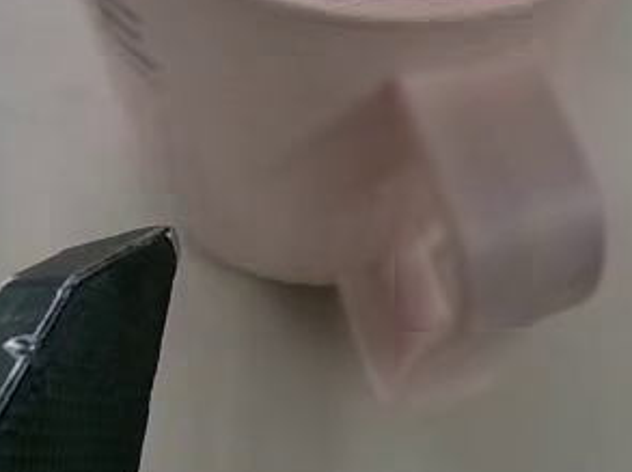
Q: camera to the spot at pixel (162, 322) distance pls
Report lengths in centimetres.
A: 9.6
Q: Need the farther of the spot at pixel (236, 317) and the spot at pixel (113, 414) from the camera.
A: spot at pixel (236, 317)
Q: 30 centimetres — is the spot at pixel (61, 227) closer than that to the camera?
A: Yep.
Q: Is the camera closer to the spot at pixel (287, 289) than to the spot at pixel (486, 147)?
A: Nope.
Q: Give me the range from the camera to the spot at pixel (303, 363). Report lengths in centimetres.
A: 15.5
